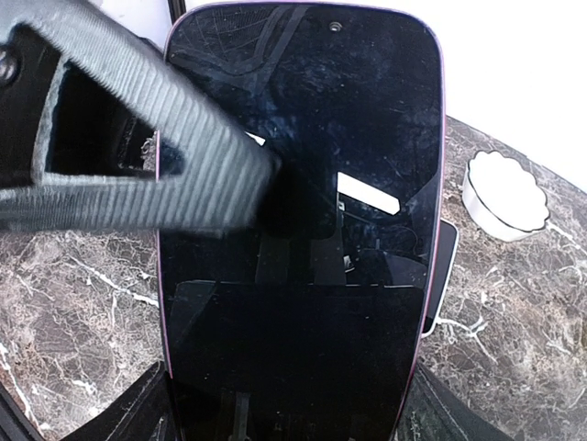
What's the camera's distance to the spot at pixel column 448, row 239, in metres?
Answer: 0.334 metres.
Depth of the spot at pixel column 329, row 344 from the viewer, in metres?
Answer: 0.083 metres.
Depth comparison between the spot at pixel column 395, row 38 and the spot at pixel column 557, row 179: which is farther?
Answer: The spot at pixel column 557, row 179.
Report the depth value at the spot at pixel column 249, row 65. Answer in metres.
Answer: 0.072 metres.
Camera-to-spot at pixel column 406, row 131 range, in metres?
Answer: 0.073 metres.
Let me check the distance from the spot at pixel column 406, row 131 to the spot at pixel column 557, row 179. Answer in metres.
Answer: 0.590 metres.
Work out how far the spot at pixel column 103, row 281 is from the camera's viewpoint. Answer in metres.
Answer: 0.305 metres.
